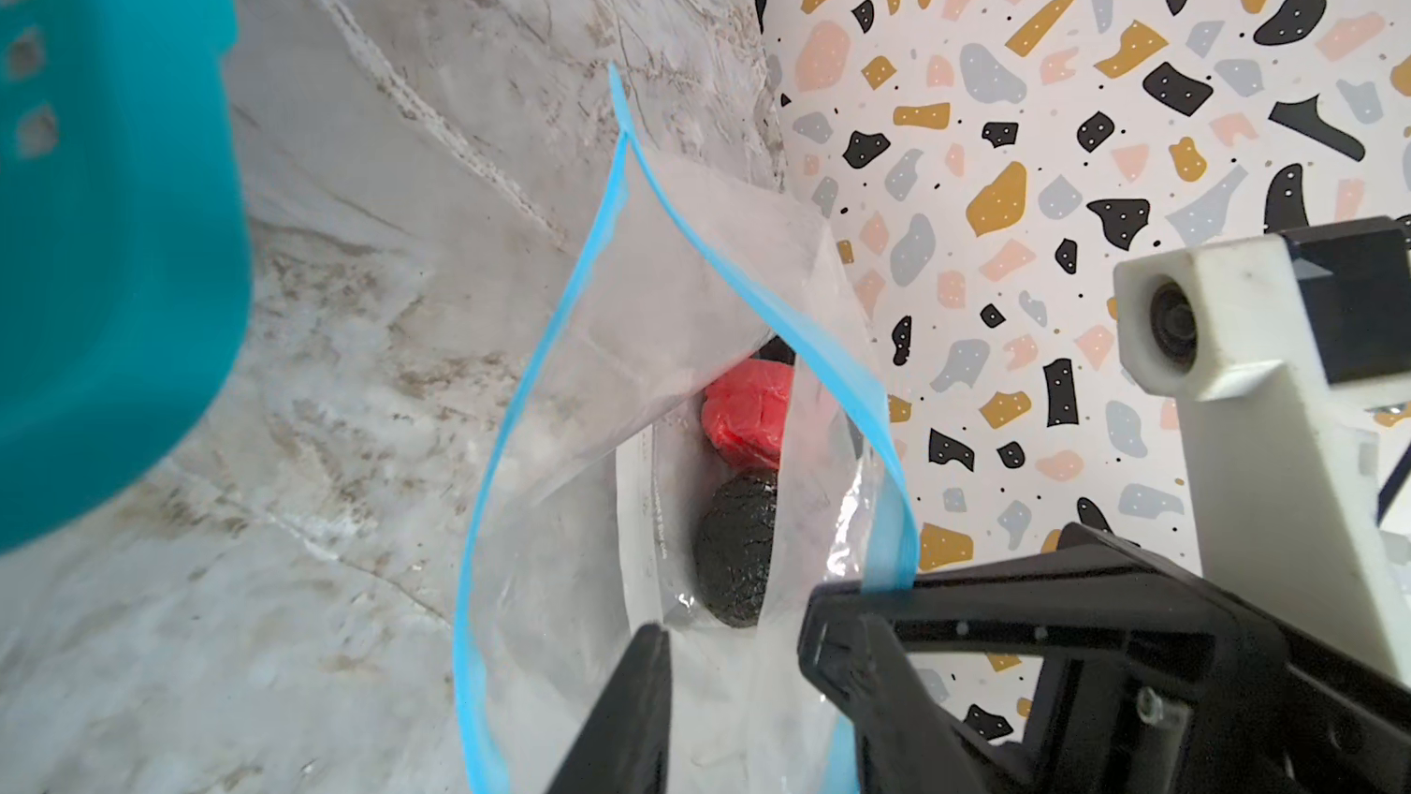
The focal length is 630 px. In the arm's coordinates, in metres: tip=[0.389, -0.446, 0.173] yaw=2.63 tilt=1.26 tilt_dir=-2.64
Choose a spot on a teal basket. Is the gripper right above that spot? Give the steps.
Teal basket: pixel (57, 190)
Spot straight below the gripper: (238, 669)
Gap right in the image ~ -0.080 m
Gap up in the image ~ 0.058 m
Image right, in the arm's axes = (cos(yaw), sin(yaw)) = (cos(2.63), sin(2.63)) = (-0.872, 0.490)
Image up, in the arm's axes = (-sin(yaw), cos(yaw)) = (-0.490, -0.872)
Move = gap right * image right + gap up * image up = -0.080 * (-0.872, 0.490) + 0.058 * (-0.490, -0.872) = (0.041, -0.090) m
Target = tip + move = (0.389, -0.446) + (0.041, -0.090) = (0.430, -0.536) m
Distance to move = sqrt(0.041**2 + (-0.090)**2) = 0.099 m
Lined up (within 0.02 m)? 0.099 >= 0.02, so no
